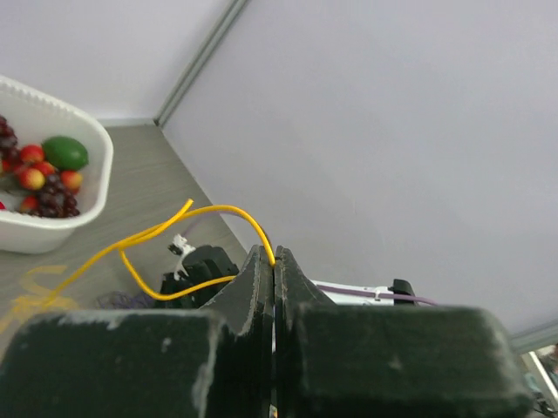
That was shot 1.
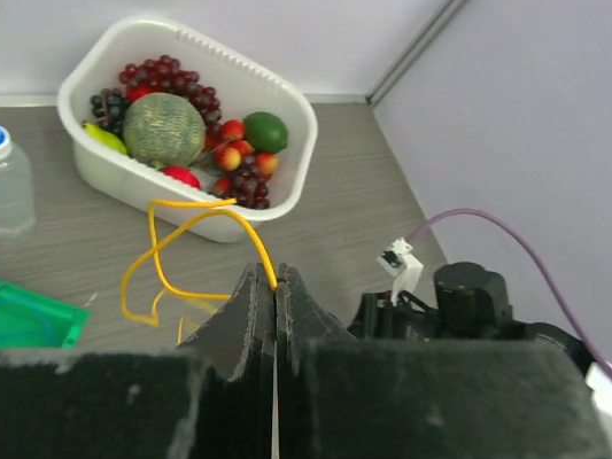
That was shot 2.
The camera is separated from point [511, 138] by 83.1 cm.
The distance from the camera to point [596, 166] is 72.5 cm.
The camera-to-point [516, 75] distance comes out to 80.7 cm.
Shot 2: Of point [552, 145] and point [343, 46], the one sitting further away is point [343, 46].
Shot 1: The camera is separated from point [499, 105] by 63.3 cm.
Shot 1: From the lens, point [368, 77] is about 73.9 cm away.
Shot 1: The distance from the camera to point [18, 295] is 55.4 cm.
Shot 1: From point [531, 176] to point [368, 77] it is 37.3 cm.
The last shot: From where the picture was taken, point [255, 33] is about 78.2 cm away.
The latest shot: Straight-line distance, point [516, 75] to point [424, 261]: 37.8 cm.
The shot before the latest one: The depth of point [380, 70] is 72.3 cm.
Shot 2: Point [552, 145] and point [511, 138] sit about 7.6 cm from each other.
